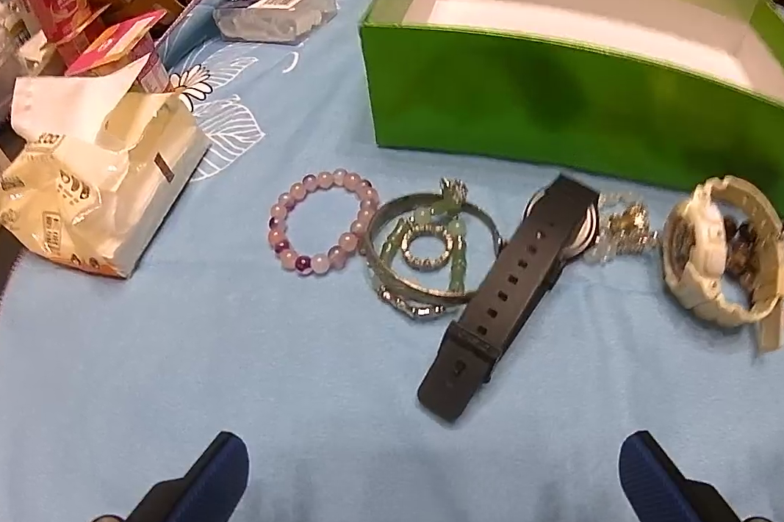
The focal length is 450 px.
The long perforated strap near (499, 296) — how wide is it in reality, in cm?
2.1
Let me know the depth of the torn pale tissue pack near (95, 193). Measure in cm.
16.0
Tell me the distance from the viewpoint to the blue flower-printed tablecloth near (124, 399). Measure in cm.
16.1
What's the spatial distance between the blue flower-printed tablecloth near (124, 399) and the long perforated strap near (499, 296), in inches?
6.5
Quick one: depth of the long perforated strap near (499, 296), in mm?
157
